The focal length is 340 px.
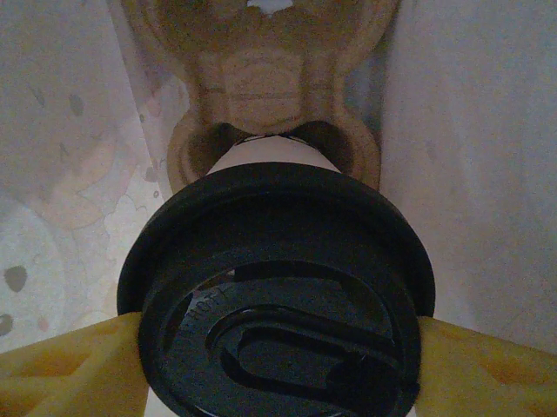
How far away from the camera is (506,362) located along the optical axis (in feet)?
0.231

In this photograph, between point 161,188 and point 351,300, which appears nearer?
point 351,300

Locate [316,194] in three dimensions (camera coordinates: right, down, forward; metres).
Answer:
(0.009, -0.003, 0.081)

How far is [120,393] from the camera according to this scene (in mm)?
72

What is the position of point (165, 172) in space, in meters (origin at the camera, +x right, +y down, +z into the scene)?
(-0.071, -0.023, 0.219)

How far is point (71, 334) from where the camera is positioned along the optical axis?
7.7 cm

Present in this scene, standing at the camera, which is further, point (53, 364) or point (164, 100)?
point (164, 100)

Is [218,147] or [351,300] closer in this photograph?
[351,300]

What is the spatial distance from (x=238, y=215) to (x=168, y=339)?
1.33 inches

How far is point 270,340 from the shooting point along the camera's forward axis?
0.082 meters

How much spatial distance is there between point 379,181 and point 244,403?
6.12 inches

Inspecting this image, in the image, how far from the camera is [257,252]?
0.233 ft

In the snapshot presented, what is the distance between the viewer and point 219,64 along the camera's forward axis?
0.179 metres

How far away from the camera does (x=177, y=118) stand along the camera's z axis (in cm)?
20.1

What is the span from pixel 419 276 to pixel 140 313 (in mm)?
74

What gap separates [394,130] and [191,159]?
12.0 cm

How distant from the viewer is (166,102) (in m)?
0.196

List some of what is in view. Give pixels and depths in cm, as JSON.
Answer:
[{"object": "cardboard tray", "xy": [265, 78], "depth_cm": 17.9}, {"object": "takeout coffee", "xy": [277, 287], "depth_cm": 7.6}]
